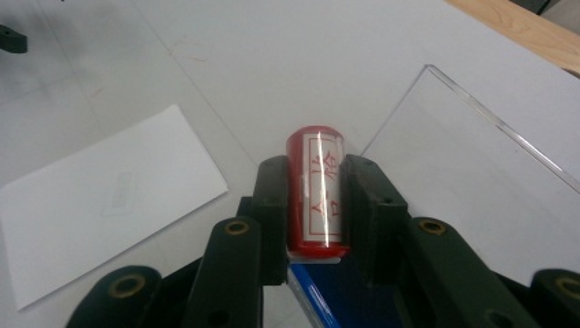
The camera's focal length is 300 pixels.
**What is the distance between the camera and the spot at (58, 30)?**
33.1 cm.

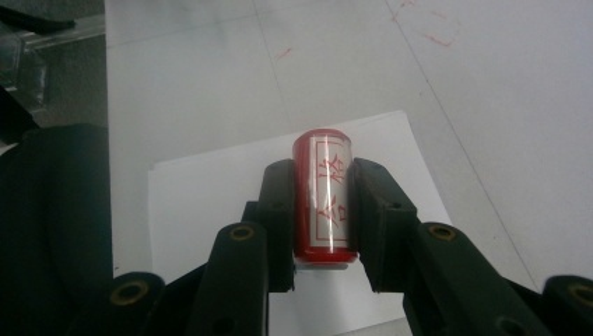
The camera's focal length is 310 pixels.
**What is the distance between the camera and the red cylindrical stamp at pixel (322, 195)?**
9.1 cm.

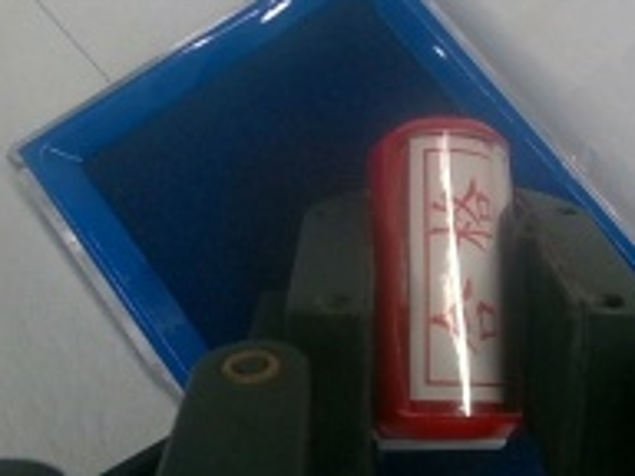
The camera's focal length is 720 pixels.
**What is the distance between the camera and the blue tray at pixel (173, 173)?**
13.8 cm.

